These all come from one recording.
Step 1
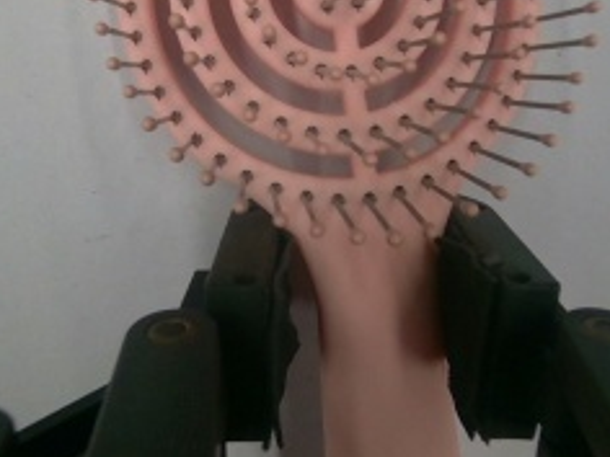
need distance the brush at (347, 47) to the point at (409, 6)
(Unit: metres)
0.011 m
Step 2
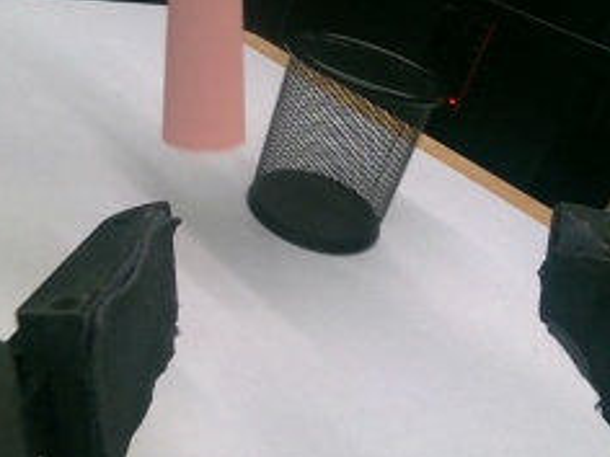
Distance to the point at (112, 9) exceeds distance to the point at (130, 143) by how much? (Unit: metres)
0.216 m
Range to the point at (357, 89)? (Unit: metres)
0.262 m
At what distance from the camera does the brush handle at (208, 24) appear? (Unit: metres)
0.158 m
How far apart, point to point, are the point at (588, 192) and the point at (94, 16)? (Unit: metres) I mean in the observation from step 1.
0.101 m
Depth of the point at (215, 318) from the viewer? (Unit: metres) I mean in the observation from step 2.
0.245 m
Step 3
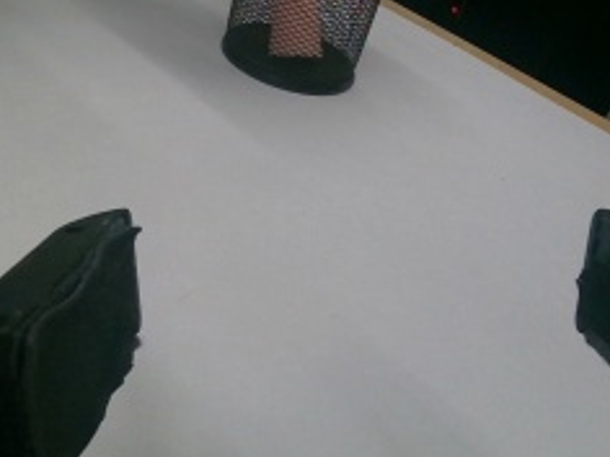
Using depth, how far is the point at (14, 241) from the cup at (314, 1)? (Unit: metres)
0.188 m
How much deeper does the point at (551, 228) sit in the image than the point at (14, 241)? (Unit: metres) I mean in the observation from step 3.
0.099 m
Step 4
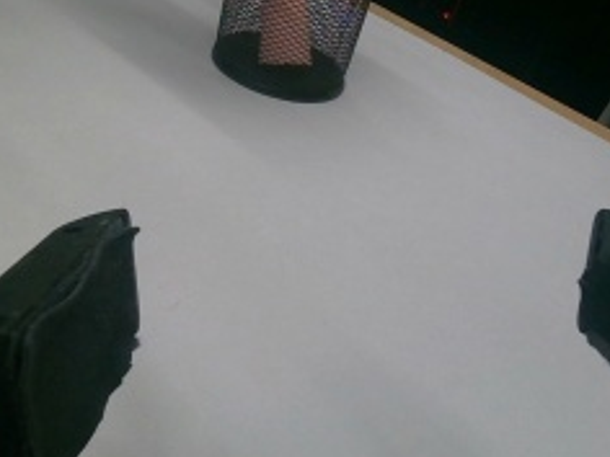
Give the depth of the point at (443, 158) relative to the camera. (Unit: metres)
0.313 m
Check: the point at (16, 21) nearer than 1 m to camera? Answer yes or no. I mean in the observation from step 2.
yes
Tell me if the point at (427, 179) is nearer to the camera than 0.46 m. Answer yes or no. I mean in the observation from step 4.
yes
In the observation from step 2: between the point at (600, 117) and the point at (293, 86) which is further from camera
the point at (600, 117)
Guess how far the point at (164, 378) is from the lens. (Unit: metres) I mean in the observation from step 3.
0.156 m
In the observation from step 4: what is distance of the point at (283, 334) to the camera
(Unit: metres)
0.184 m
